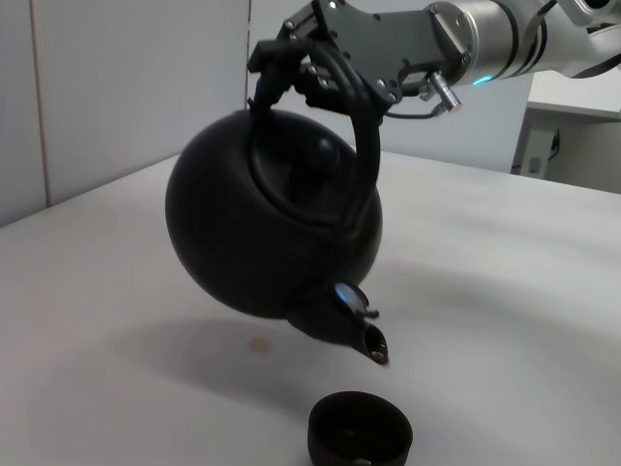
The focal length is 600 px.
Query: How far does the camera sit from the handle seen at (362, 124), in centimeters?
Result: 30.1 cm
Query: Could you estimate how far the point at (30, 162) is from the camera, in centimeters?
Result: 56.6 cm
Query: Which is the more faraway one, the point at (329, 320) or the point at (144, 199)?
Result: The point at (144, 199)
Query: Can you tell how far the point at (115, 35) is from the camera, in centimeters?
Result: 62.9 cm
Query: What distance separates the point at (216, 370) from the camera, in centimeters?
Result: 38.5 cm
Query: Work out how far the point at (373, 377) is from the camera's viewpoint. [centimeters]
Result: 39.3 cm
